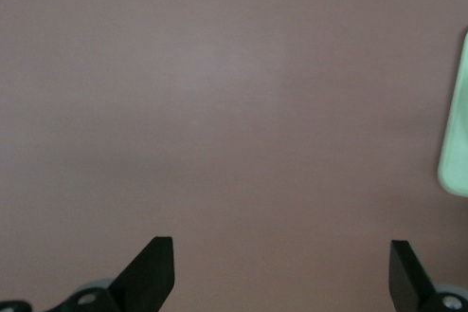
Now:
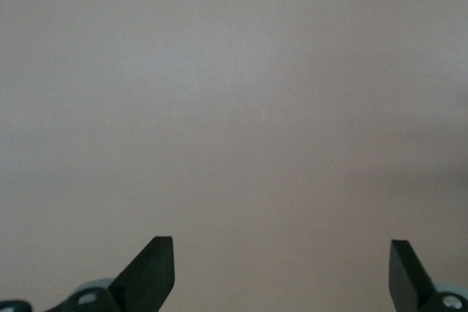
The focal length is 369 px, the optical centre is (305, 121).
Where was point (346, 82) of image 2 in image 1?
[278, 99]
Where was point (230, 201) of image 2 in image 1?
[148, 210]
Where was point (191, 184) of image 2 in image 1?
[112, 187]
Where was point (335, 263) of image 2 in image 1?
[249, 292]
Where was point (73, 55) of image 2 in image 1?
[14, 43]
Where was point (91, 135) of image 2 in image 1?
[22, 125]
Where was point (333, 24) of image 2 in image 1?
[270, 37]
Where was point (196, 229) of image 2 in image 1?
[112, 234]
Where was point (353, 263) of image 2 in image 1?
[268, 295]
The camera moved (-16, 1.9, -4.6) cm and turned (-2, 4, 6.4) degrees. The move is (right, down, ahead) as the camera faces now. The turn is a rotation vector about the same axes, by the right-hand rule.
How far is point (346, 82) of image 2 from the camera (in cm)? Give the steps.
Same point in image 1: (278, 99)
Lens distortion: small
Corrected for the turn = (278, 99) rotated by (2, -4, -6.4) degrees = (249, 90)
Disparity in x = 249 - 346 = -97 px
Pixels from centre = 249 - 305 = -56 px
Depth = (focal length * move right - pixels from centre * move ahead) / disparity = (369 * (-16) - (-56) * (-4.6)) / (-97) = (-5904 - 257.6) / (-97) = -6161.6 / (-97) = 63.5 cm
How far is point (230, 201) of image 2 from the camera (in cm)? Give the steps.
Same point in image 1: (148, 210)
Lens distortion: small
Corrected for the turn = (148, 210) rotated by (2, -4, -6.4) degrees = (129, 218)
Disparity in x = 129 - 230 = -101 px
Pixels from centre = 129 - 305 = -176 px
Depth = (focal length * move right - pixels from centre * move ahead) / disparity = (369 * (-16) - (-176) * (-4.6)) / (-101) = (-5904 - 809.6) / (-101) = -6713.6 / (-101) = 66.5 cm
